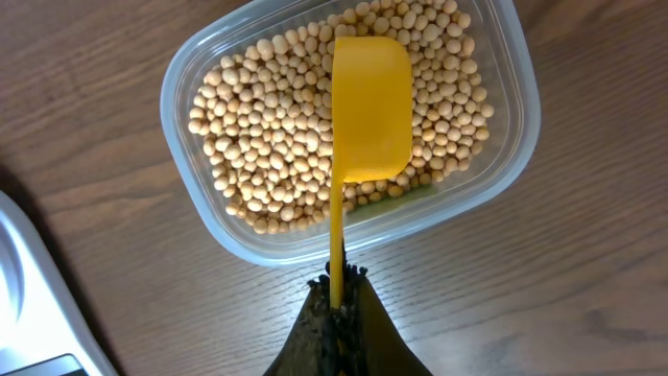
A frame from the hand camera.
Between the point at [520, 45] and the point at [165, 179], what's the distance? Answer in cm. 22.2
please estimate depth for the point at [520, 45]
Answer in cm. 13.7
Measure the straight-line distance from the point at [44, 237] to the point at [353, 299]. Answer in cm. 27.5
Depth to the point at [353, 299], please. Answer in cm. 7.8
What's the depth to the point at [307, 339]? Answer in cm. 6.3
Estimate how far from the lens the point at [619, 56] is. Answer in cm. 20.4
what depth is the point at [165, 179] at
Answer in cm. 23.4
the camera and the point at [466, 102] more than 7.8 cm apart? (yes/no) yes
